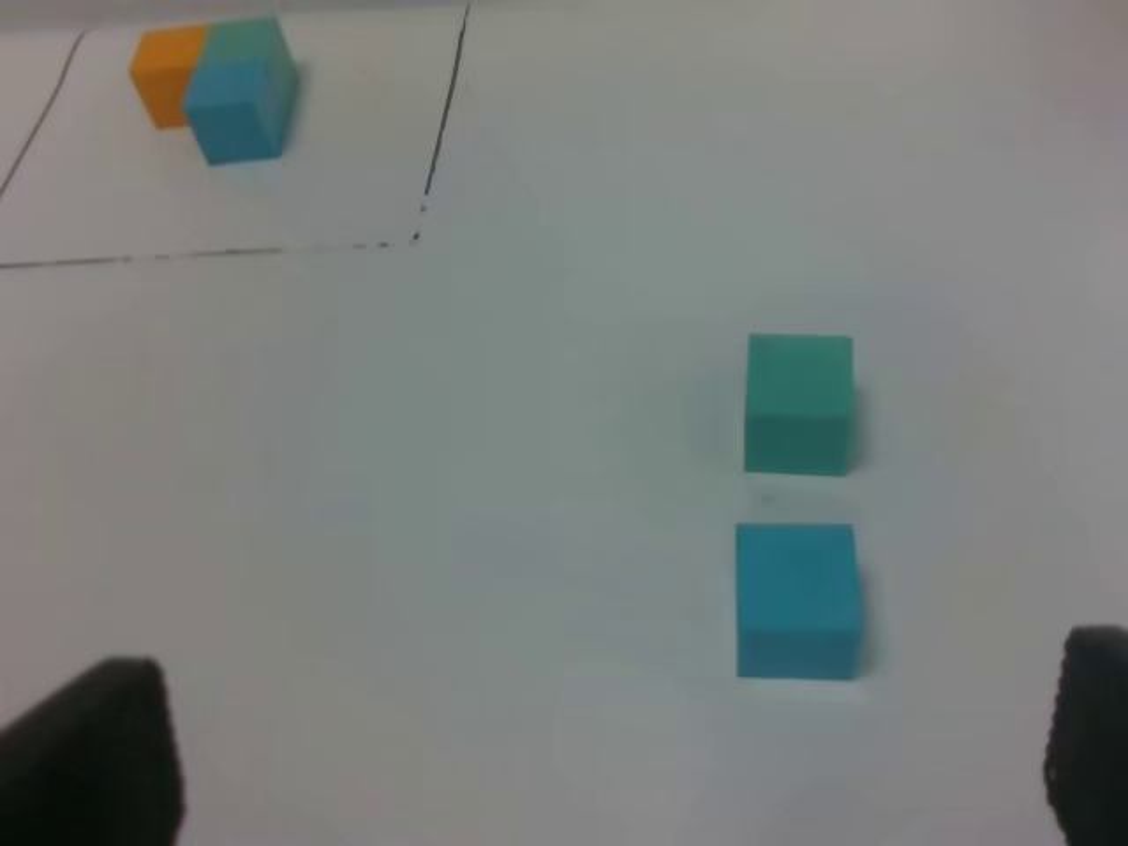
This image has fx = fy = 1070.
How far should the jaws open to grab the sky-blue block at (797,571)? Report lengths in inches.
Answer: 1.6 inches
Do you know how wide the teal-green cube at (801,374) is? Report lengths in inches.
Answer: 1.5 inches
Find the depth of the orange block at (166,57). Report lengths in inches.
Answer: 23.4 inches
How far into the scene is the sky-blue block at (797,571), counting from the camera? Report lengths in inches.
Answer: 14.1 inches
